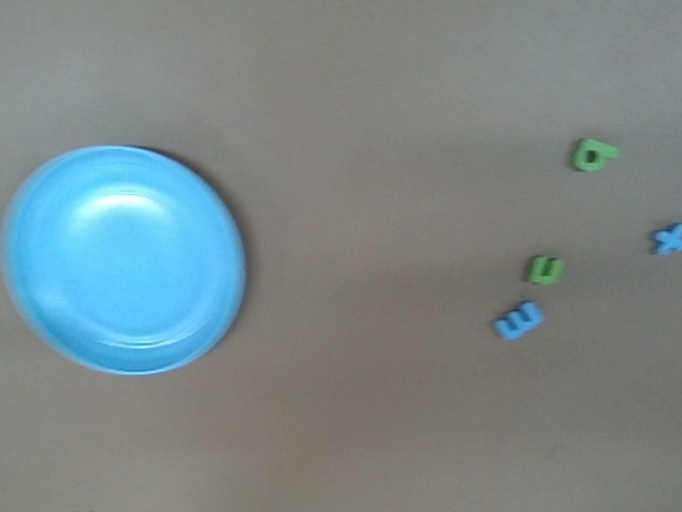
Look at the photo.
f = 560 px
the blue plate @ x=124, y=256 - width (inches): 8
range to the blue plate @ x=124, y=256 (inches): 19
